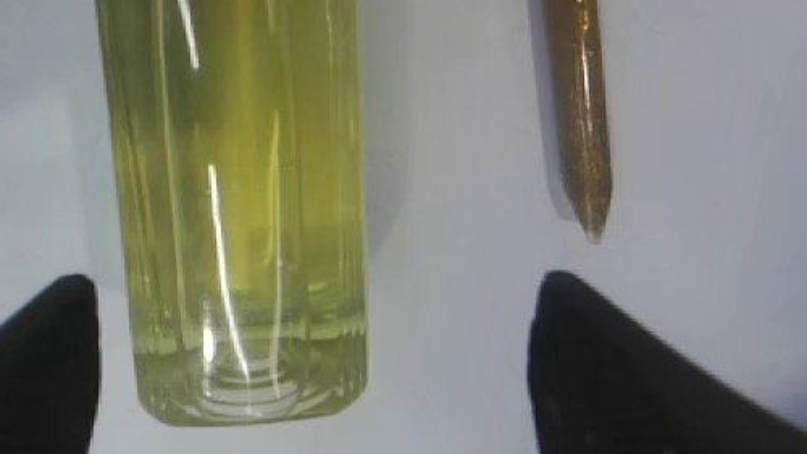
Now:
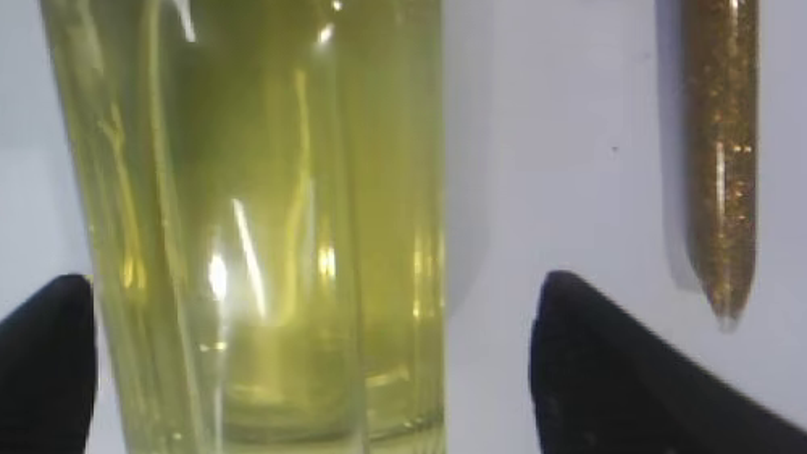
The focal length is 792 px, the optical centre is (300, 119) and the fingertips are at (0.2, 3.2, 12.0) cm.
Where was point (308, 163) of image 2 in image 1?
[266, 83]
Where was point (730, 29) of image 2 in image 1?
[575, 0]
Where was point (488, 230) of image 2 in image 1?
[411, 169]
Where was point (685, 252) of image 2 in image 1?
[559, 183]
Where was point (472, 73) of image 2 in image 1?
[393, 38]
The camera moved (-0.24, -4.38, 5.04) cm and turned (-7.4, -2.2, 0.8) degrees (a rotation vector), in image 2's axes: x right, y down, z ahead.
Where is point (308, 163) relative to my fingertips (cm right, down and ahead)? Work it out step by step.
Same point in image 1: (266, 83)
Lens distortion: small
Corrected for the turn = (266, 83) rotated by (7.4, 2.2, -0.8) degrees = (295, -20)
Disparity in y = -20 - 163 = -183 px
Pixels from centre = -20 - 119 = -139 px
Depth = (focal length * move down - pixels from centre * move ahead) / disparity = (792 * (-4.38) - (-139) * 5.04) / (-183) = (-3468.96 - (-700.56)) / (-183) = -2768.4 / (-183) = 15.1 cm
Right of the camera = (x - centre x) * depth / focal length = (308 - 300) * 15.1 / 792 = 0.2 cm
Down from the camera = (y - centre y) * depth / focal length = (163 - 119) * 15.1 / 792 = 0.8 cm
From the fingertips = (right, down, depth) - fingertips = (0.2, 0.8, 15.1) - (0.2, 3.2, 12.0) = (0.0, -2.4, 3.1) cm
Between the fingers? no
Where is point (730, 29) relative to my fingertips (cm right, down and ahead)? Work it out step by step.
Same point in image 1: (575, 0)
Lens distortion: small
Corrected for the turn = (575, 0) rotated by (7.4, 2.2, -0.8) degrees = (616, -114)
Disparity in y = -114 - 29 = -143 px
Pixels from centre = -114 - 119 = -233 px
Depth = (focal length * move down - pixels from centre * move ahead) / disparity = (792 * (-4.38) - (-233) * 5.04) / (-143) = (-3468.96 - (-1174.32)) / (-143) = -2294.64 / (-143) = 16.0 cm
Right of the camera = (x - centre x) * depth / focal length = (730 - 300) * 16.0 / 792 = 8.7 cm
Down from the camera = (y - centre y) * depth / focal length = (29 - 119) * 16.0 / 792 = -1.8 cm
From the fingertips = (right, down, depth) - fingertips = (8.7, -1.8, 16.0) - (0.2, 3.2, 12.0) = (8.5, -5.0, 4.0) cm
Between the fingers? no
